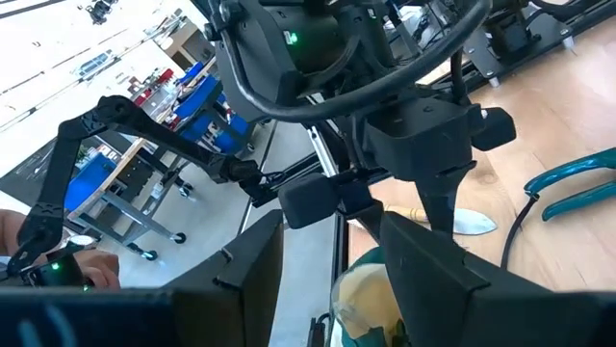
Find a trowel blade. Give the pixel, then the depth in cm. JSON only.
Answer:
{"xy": [473, 224], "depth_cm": 38.2}

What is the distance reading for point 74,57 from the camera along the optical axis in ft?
14.75

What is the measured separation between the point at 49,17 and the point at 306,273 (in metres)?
5.11

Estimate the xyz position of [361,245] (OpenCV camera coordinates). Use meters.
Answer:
(0.085, 0.114, 0.489)

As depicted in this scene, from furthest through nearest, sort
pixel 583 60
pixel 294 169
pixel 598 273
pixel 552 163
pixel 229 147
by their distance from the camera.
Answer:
pixel 229 147 → pixel 294 169 → pixel 583 60 → pixel 552 163 → pixel 598 273

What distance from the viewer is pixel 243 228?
2.73 m

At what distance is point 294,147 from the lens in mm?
3177

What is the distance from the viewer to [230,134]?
11.691 feet

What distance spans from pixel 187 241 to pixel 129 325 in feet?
11.78

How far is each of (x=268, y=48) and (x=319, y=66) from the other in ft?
0.12

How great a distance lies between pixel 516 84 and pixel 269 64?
0.49 meters

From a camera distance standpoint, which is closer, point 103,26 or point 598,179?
point 598,179

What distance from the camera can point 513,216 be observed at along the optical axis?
14.05 inches

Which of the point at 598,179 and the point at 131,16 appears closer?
the point at 598,179

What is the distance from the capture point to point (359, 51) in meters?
0.21

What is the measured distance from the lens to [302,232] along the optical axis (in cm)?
212.2

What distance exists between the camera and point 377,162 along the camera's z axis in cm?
20.3

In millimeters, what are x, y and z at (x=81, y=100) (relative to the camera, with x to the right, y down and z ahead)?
(-3301, -1040, 4541)
